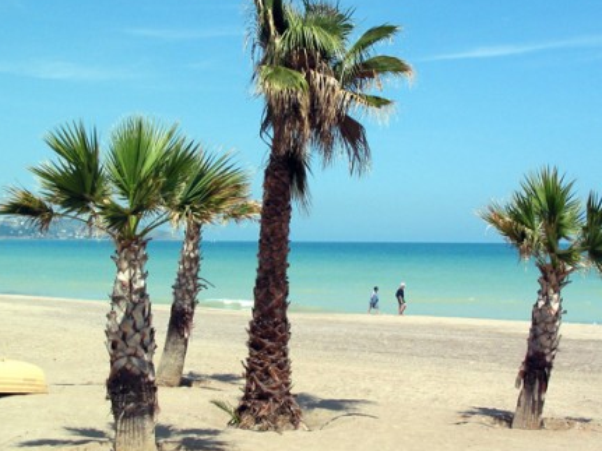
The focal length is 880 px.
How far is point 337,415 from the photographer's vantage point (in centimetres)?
1342

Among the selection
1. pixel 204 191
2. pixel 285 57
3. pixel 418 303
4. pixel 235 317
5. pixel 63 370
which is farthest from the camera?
pixel 418 303

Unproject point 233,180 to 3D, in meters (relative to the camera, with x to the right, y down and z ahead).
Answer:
(-0.68, -0.45, 8.98)

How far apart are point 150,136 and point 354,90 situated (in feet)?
13.9

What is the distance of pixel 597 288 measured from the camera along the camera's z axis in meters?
67.2

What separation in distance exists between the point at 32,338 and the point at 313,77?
594 inches

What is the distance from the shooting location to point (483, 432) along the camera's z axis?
12.4 meters

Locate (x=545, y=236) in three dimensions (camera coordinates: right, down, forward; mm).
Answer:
(3484, 159, 12520)

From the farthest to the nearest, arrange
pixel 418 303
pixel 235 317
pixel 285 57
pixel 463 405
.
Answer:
pixel 418 303 → pixel 235 317 → pixel 463 405 → pixel 285 57

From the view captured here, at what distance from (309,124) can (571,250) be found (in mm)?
4209

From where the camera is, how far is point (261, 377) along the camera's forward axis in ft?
39.3

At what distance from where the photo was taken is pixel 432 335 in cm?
2877

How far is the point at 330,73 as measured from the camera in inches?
461

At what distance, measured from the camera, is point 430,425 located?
1287 cm

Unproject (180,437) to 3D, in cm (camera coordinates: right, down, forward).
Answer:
(-149, 263, 1100)

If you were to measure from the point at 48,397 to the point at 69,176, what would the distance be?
20.5 feet

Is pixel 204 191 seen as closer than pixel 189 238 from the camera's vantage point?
Yes

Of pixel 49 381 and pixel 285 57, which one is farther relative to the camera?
pixel 49 381

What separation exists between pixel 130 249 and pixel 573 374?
46.4 feet

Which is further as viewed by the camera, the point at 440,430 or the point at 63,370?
the point at 63,370

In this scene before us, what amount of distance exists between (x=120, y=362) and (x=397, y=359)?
14147mm

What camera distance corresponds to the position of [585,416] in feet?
46.7

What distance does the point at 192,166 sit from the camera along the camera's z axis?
28.7 ft
